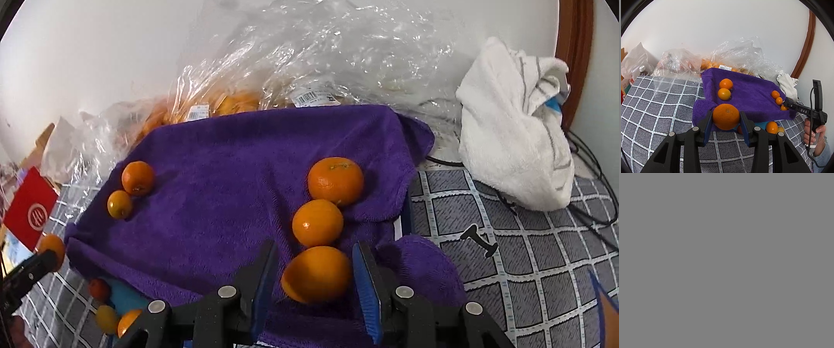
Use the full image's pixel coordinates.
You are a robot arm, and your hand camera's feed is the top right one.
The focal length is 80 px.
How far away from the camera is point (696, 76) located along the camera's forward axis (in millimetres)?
250

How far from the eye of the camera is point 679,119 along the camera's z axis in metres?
0.140

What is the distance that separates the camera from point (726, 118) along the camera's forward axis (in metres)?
0.101

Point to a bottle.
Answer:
[643, 71]

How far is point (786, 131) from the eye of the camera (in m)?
0.185

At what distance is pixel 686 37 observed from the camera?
312 mm

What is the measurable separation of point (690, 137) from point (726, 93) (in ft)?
0.516

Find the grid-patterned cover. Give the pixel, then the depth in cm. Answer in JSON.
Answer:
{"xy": [661, 113], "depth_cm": 13.4}

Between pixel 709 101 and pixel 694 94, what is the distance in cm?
7.9

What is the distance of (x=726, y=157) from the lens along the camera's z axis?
0.108 metres

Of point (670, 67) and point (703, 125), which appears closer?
point (703, 125)

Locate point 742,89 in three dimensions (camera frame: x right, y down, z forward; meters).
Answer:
(0.060, -0.012, 0.303)

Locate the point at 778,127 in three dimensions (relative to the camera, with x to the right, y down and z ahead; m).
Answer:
(0.141, 0.094, 0.174)

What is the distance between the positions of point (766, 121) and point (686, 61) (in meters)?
0.332

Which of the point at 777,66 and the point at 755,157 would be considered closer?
the point at 755,157

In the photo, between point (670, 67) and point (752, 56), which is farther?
point (752, 56)

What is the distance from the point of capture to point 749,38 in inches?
14.29

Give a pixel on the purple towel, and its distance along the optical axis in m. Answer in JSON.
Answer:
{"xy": [751, 93], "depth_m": 0.298}

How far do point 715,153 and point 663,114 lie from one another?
0.132 meters

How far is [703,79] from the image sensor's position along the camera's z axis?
24.2cm
